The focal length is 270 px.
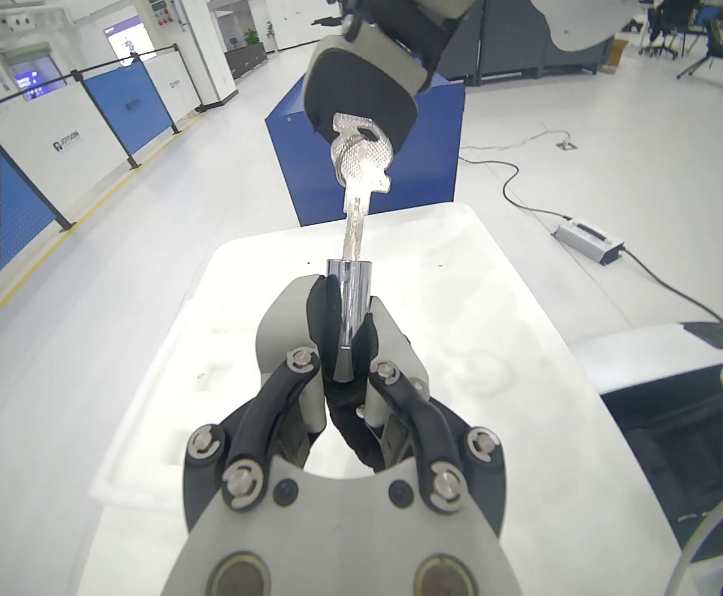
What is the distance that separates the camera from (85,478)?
0.93 meters

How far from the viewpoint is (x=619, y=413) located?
53.2 cm

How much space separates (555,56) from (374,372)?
515.0 centimetres

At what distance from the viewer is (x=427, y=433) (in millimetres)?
69

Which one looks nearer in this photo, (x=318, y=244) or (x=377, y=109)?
(x=377, y=109)

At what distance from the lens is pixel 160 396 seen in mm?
356

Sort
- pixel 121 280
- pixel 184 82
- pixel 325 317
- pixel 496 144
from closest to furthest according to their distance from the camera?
pixel 325 317, pixel 121 280, pixel 496 144, pixel 184 82

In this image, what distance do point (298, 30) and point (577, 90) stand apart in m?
5.99

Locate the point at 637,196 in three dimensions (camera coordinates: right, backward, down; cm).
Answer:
(170.7, -144.6, -63.0)

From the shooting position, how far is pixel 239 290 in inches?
20.90

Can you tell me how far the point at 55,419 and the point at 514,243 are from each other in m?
2.37

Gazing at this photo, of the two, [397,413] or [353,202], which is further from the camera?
[353,202]

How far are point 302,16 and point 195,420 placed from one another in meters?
8.32

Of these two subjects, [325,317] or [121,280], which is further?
[121,280]

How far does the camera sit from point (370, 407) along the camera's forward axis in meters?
0.09

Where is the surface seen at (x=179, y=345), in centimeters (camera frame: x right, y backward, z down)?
(-26.2, -41.8, 6.6)

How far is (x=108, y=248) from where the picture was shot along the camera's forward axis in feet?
6.93

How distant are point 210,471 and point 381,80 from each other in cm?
16.7

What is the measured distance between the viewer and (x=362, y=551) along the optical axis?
1.96 inches

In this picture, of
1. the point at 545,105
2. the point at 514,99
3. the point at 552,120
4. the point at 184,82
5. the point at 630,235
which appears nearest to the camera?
the point at 630,235

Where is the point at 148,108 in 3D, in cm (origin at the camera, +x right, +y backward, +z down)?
(-299.8, -384.0, -295.7)

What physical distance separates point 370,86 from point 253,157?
3282 mm

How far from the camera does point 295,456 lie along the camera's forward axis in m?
0.09
